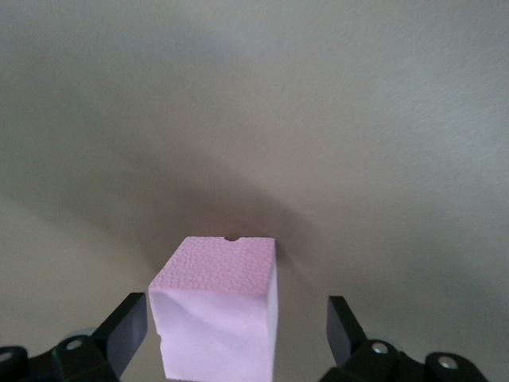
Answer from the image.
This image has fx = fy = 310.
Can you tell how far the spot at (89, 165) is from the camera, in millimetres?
Estimated at 199mm.
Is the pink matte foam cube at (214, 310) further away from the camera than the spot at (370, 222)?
No
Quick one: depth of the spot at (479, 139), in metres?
0.163m from the camera.
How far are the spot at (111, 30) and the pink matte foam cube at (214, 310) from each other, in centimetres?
Straight line: 16.1cm.
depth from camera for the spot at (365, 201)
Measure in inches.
Depth: 7.2in.
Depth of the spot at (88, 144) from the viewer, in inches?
It's 7.7in away.
